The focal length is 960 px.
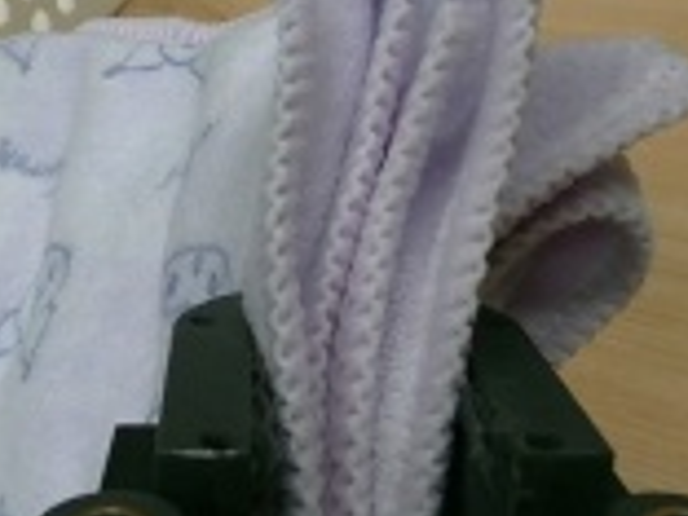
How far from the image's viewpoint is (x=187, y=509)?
0.072 m

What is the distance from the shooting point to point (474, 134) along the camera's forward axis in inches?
3.72

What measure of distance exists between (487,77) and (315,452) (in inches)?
1.60

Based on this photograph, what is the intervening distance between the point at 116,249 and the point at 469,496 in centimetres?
8.3

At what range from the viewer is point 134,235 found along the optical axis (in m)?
0.147

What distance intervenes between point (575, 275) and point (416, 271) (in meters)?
0.029

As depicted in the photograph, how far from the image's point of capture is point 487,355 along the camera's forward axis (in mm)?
89

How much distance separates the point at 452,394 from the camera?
8.5 centimetres

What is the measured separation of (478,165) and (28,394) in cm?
7.5

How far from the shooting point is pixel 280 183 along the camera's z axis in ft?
0.308

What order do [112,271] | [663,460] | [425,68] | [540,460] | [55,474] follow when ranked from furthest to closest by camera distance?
[663,460] → [112,271] → [55,474] → [425,68] → [540,460]

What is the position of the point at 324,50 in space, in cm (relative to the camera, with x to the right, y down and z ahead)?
(-0.2, -2.2, 10.2)

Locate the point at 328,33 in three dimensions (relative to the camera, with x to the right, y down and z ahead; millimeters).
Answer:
(-2, -24, 103)

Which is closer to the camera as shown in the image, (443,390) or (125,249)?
(443,390)

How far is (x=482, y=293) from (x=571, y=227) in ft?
0.042

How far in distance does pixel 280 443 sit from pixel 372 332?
0.013m

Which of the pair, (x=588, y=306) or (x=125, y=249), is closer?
(x=588, y=306)

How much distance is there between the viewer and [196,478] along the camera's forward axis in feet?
0.236

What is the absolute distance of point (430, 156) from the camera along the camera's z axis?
0.313ft

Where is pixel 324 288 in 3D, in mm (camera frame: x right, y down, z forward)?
(-2, 3, 90)

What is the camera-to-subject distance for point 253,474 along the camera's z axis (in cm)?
7.3

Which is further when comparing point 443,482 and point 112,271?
point 112,271

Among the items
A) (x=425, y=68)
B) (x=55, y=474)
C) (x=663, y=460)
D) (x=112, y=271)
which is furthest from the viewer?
(x=663, y=460)
